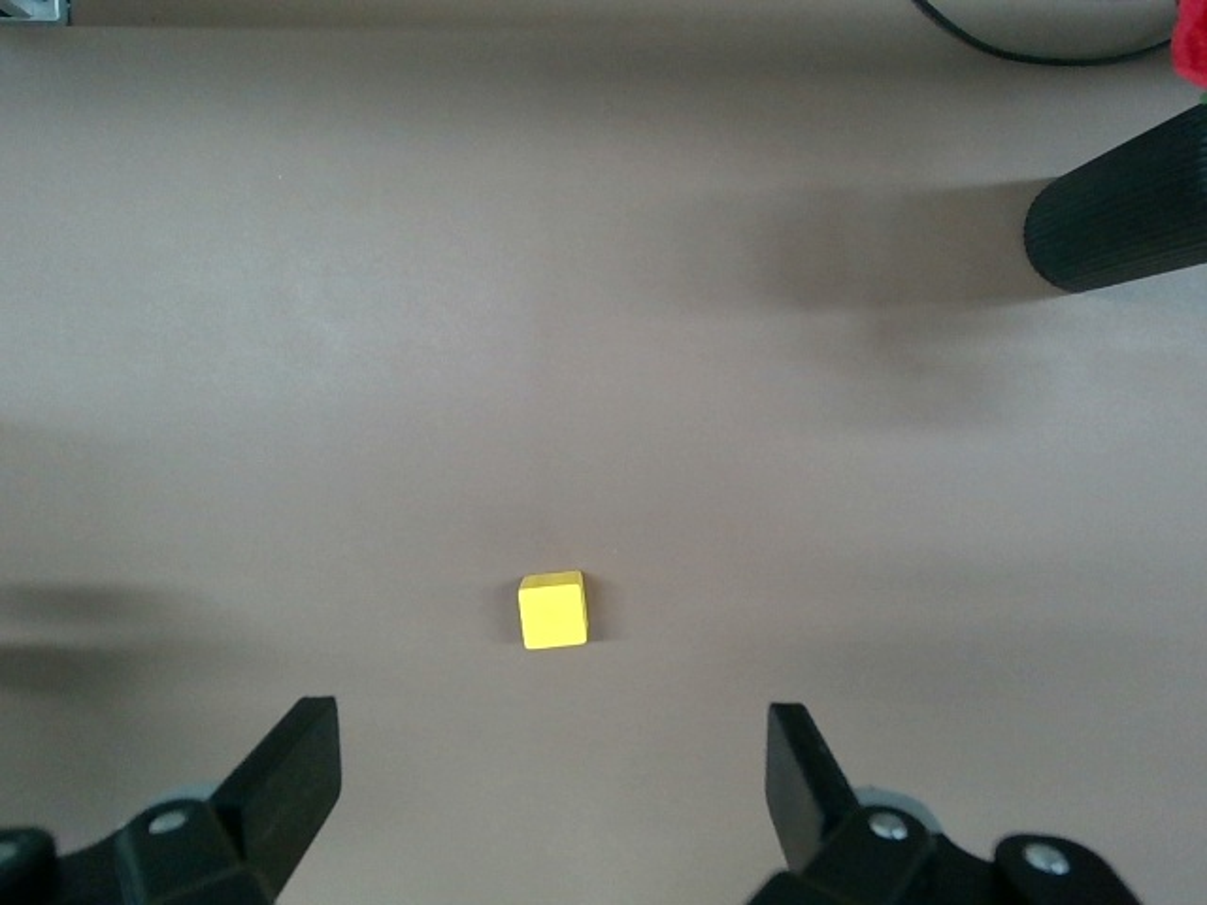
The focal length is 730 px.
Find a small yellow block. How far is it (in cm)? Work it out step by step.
Position in the image: (551, 611)
Endpoints: (520, 613), (588, 607)
Size in the image = √((588 − 520)² + (613 − 607)²) = 68 px
Actual size ≈ 5.4 cm
Distance from the camera = focal length × actual size ÷ size in the image = 730 × 5.4 ÷ 68 = 58.0 cm
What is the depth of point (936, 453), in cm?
60.8
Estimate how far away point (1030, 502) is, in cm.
60.9
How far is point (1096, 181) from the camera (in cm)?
48.9
